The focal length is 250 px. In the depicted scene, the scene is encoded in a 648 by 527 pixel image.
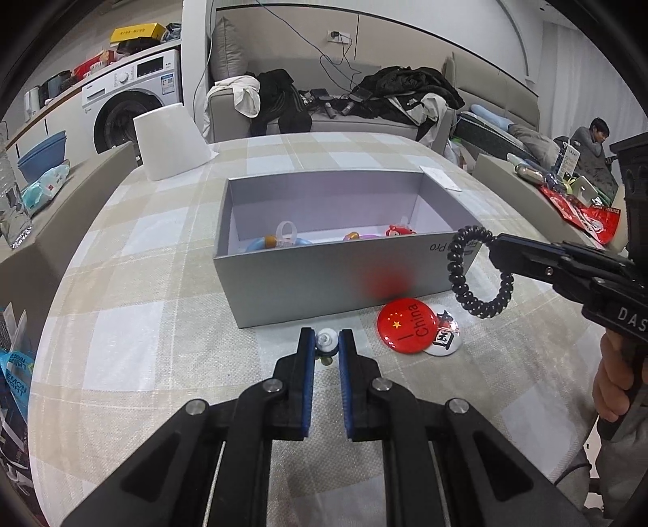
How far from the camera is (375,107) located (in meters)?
1.14

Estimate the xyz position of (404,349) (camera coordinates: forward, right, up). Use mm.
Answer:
(150, 52, -47)

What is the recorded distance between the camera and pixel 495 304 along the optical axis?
4.44 inches

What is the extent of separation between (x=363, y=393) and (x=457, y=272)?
78mm

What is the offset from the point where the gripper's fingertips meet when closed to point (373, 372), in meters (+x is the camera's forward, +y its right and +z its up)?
(-0.043, 0.019, -0.001)

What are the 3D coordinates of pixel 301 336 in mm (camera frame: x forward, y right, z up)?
(110, -10, -27)

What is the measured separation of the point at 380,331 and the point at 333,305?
36 millimetres

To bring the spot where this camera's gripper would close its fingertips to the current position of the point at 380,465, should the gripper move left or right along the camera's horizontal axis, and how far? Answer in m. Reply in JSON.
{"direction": "right", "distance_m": 0.030}

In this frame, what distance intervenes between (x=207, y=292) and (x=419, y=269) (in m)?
0.16

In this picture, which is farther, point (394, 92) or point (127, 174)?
point (394, 92)

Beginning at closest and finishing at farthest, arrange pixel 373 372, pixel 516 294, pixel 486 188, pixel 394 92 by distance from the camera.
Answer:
1. pixel 373 372
2. pixel 516 294
3. pixel 486 188
4. pixel 394 92

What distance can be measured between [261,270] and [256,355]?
0.06 m

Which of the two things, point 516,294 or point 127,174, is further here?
point 127,174

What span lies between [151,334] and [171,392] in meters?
0.05

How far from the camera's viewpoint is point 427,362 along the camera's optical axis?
0.15m

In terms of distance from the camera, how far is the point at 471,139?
5.096ft

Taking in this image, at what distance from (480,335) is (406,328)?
6.8 centimetres

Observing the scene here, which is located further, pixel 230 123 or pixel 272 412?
pixel 230 123

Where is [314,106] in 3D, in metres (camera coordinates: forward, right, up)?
(1.072, -0.048, 0.877)

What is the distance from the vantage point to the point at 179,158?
12.76 inches

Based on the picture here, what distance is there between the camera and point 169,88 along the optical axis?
78.5cm

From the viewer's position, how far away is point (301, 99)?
1.10 m

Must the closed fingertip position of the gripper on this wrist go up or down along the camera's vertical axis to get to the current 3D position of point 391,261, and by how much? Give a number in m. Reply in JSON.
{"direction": "up", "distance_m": 0.044}

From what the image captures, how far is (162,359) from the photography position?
135mm

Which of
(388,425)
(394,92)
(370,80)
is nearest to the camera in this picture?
(388,425)

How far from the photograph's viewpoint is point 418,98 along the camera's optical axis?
1074 millimetres

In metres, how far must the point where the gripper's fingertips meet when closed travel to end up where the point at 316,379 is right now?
0.03
